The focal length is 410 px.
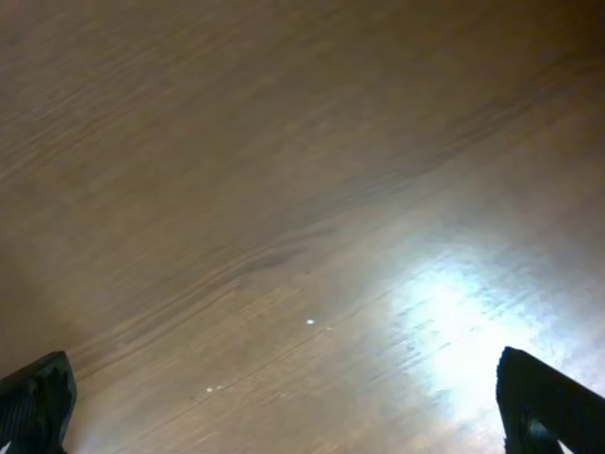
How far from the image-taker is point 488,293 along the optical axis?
392 millimetres

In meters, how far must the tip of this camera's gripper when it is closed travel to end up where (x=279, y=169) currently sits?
0.259

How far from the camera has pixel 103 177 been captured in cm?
31.4

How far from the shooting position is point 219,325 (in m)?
0.350

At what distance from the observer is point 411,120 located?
35.4 cm

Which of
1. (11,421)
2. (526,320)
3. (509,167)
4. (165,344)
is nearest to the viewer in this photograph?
(11,421)

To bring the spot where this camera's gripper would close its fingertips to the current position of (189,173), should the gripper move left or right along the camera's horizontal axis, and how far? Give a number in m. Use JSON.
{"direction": "left", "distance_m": 0.084}

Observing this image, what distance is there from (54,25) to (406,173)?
30.3 cm

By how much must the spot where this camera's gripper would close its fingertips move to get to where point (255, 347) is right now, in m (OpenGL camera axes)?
(-0.035, -0.072, -0.264)

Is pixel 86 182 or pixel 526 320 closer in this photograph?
pixel 86 182

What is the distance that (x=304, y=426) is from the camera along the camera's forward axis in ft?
1.244

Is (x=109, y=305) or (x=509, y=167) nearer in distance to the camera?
(x=109, y=305)

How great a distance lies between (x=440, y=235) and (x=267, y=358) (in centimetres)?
18.9

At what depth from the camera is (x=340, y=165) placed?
0.349 metres

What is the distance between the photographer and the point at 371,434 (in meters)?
0.393

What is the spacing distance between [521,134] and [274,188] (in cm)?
22.5

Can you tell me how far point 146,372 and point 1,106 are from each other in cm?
24.4

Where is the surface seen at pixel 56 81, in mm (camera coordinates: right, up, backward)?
(-189, 112, -298)

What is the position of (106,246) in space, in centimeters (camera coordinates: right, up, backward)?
(-16.0, -1.6, -32.3)

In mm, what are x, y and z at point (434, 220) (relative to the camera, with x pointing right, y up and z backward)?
(116, 6, -372)

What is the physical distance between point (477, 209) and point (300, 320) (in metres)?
0.186

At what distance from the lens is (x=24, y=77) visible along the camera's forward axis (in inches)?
11.56

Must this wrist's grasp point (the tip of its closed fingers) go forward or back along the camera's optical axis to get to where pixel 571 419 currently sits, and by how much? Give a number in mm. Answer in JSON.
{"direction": "back", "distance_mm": 21}

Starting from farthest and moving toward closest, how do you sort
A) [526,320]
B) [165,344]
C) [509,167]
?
[526,320]
[509,167]
[165,344]

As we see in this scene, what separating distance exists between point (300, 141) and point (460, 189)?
14.9 centimetres

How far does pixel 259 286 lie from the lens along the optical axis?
351 millimetres

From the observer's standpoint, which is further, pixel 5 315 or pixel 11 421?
pixel 5 315
